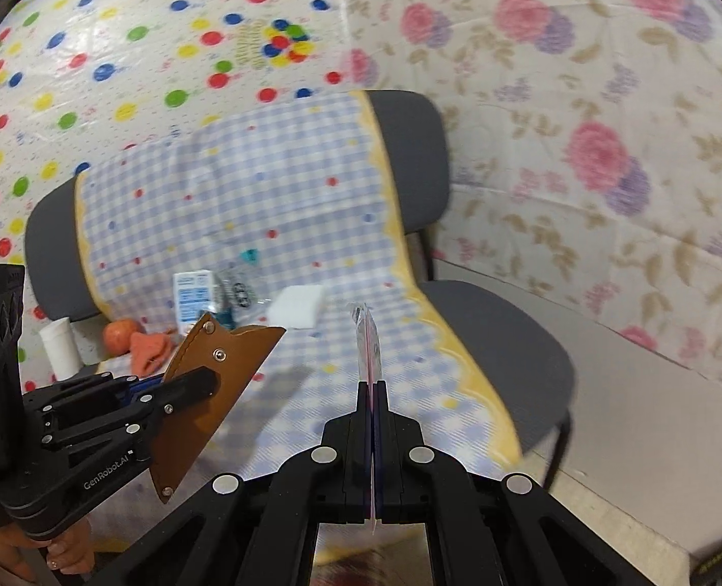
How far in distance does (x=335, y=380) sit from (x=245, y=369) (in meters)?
0.148

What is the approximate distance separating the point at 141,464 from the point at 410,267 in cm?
52.2

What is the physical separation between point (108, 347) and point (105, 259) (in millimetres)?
156

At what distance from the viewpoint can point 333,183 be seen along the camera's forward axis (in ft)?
1.609

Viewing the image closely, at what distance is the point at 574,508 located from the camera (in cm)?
45.9

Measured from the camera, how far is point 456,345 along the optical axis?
34.6 centimetres

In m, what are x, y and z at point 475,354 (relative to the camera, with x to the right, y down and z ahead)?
(0.126, 0.067, 0.325)

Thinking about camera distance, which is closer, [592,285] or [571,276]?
[592,285]

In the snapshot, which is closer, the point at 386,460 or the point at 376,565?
the point at 386,460

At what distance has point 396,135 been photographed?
0.486m

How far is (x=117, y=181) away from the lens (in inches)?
15.98

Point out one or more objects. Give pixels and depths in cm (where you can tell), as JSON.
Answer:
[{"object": "red strip", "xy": [368, 339]}, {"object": "grey chair", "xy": [509, 334], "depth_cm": 34.7}, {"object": "slanted brown panel", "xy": [205, 416], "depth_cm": 16.6}, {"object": "blue-checked cloth", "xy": [284, 186], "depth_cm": 47.9}]

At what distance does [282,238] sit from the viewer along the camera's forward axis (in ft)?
1.638

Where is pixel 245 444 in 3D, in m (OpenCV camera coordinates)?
(-0.105, 0.134, 0.244)

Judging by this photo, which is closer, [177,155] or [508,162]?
[177,155]

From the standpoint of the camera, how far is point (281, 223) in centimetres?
49.1

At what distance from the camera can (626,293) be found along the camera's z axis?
1.200 ft

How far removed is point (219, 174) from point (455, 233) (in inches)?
19.33
